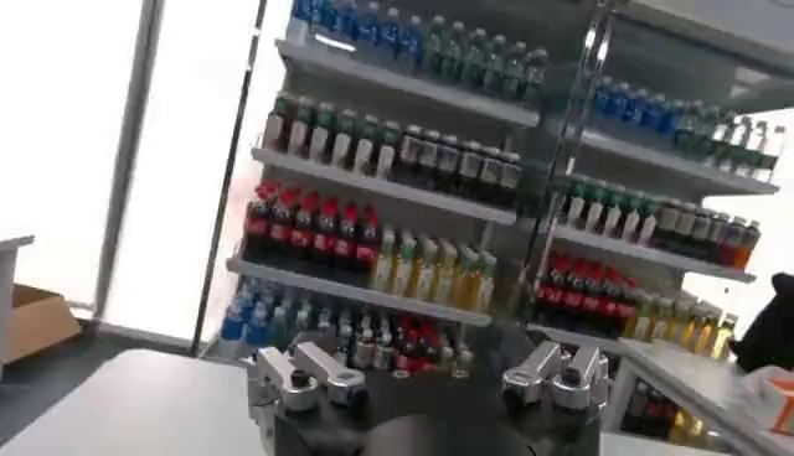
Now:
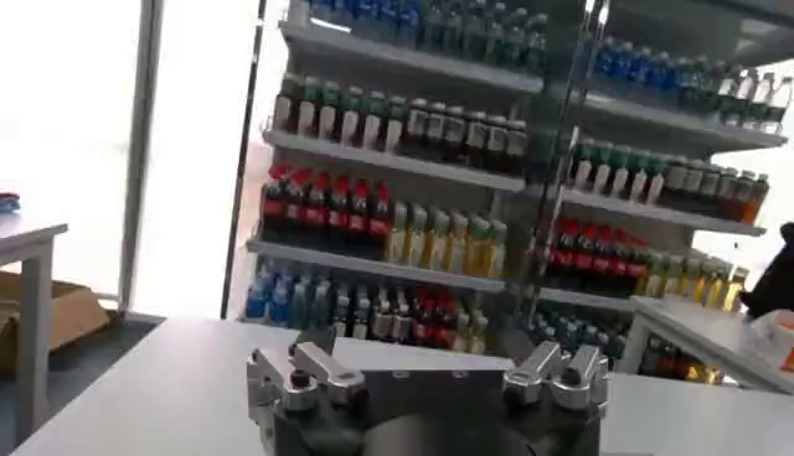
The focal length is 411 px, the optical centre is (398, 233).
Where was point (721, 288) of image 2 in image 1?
[710, 334]
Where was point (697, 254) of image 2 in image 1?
[687, 298]
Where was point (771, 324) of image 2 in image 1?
[762, 380]
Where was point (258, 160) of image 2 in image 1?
[245, 177]
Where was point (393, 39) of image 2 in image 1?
[391, 64]
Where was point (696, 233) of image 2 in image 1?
[687, 276]
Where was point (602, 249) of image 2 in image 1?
[592, 288]
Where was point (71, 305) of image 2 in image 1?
[40, 314]
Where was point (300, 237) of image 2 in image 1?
[284, 258]
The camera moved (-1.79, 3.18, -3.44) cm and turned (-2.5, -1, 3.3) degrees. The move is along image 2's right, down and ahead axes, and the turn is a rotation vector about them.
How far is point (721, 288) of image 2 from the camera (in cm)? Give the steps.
Same point in image 1: (710, 334)
Lens distortion: small
Corrected for the turn = (710, 334) rotated by (2.5, 1, -3.3) degrees = (723, 298)
Disparity in y = 298 - 288 = 10 px
Pixels from centre = 298 - 233 = 65 px
Depth = (focal length × move down - pixels from centre × move ahead) / disparity = (411 × 3.18 - 65 × (-3.44)) / 10 = (1306.98 - (-223.6)) / 10 = 1530.58 / 10 = 153.1 cm
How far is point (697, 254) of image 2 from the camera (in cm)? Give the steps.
Same point in image 1: (687, 298)
Lens distortion: small
Corrected for the turn = (687, 298) rotated by (2.5, 1, -3.3) degrees = (699, 263)
Disparity in y = 263 - 254 = 9 px, too small to triangulate
Depth by eye ≈ 167.2 cm
